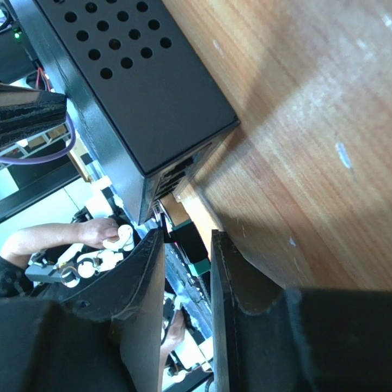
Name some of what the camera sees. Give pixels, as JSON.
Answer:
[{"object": "sockets", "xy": [173, 175]}]

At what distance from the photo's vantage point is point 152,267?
0.11 m

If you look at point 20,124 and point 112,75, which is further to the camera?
point 20,124

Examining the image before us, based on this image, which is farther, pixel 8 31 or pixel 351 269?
pixel 8 31

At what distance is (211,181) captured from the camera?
4.80 inches

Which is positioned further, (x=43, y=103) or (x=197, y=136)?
(x=43, y=103)

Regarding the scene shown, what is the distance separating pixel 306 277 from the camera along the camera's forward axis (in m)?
0.09

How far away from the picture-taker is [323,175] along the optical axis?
0.06 metres

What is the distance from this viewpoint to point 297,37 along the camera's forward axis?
0.05m

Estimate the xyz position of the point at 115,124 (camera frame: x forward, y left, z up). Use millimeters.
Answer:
(72, 17, 15)

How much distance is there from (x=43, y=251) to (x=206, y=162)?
1.05 meters

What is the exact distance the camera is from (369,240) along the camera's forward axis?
6.0cm

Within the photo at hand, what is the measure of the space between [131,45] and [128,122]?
0.02m

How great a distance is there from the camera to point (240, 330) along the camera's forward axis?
63 millimetres

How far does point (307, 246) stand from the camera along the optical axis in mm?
83

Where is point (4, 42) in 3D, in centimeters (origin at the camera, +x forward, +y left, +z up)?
(44.4, 24.8, 20.0)

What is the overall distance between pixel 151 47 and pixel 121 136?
0.070 ft

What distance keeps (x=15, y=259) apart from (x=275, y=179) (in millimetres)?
1120
